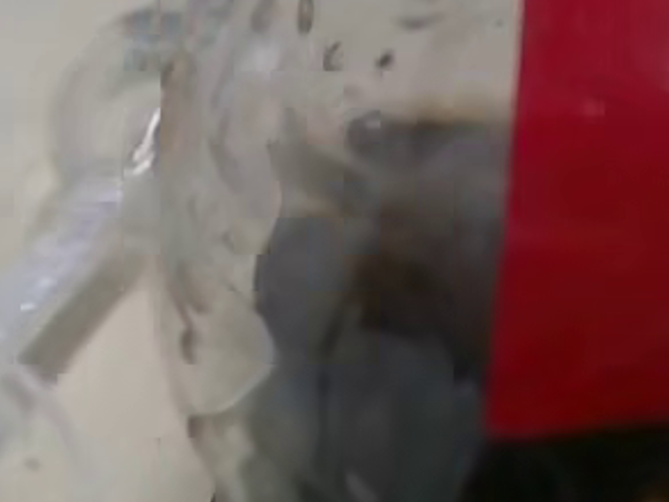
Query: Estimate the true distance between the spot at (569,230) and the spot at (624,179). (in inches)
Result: 0.2 inches.
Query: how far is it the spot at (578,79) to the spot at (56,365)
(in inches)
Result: 8.0 inches.
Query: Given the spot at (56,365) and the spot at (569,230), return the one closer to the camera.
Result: The spot at (569,230).
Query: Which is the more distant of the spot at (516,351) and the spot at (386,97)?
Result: The spot at (386,97).
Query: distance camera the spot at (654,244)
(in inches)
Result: 2.7 inches.
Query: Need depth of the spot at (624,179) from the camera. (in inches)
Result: 2.8 inches.
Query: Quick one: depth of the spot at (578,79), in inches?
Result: 2.8 inches.
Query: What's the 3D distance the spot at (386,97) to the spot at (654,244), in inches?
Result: 1.5 inches.
